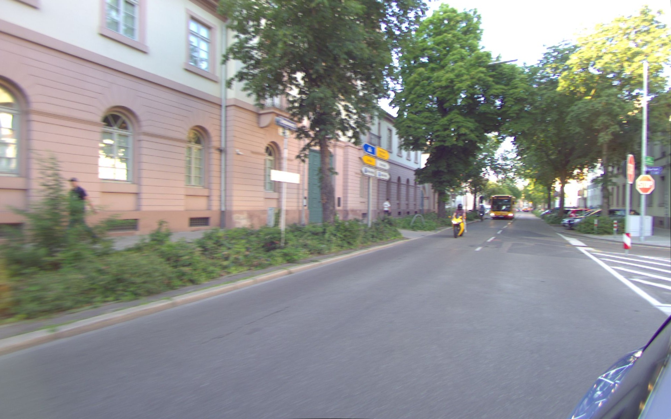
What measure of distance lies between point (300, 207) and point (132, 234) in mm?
9161

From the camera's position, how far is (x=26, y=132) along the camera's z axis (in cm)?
938

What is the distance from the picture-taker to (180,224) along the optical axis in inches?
522

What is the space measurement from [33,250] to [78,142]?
4.82 meters

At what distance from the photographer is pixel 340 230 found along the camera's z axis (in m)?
11.9

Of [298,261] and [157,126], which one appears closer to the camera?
[298,261]

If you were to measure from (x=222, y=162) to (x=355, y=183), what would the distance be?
12.2 metres

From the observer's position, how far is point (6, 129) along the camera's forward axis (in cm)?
924

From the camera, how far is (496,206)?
44.2 meters

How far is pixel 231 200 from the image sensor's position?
49.1 feet

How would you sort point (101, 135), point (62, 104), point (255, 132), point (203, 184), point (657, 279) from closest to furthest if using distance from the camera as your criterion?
1. point (657, 279)
2. point (62, 104)
3. point (101, 135)
4. point (203, 184)
5. point (255, 132)

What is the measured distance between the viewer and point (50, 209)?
19.4 feet

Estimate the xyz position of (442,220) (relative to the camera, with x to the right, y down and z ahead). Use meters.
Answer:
(8.48, 1.08, 26.43)

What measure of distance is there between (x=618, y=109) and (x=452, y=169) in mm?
10695

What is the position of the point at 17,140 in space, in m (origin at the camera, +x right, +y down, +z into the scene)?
(-8.46, -1.68, 9.37)

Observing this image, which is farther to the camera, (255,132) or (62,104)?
(255,132)

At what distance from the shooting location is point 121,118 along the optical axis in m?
11.8

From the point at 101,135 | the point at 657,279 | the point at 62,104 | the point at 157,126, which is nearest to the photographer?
the point at 657,279

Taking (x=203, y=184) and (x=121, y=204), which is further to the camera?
(x=203, y=184)

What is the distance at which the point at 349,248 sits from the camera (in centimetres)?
1139

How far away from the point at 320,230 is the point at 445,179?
17.7 meters

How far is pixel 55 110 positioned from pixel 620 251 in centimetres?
1804

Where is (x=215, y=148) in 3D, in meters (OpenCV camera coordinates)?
(-4.91, -2.32, 14.77)
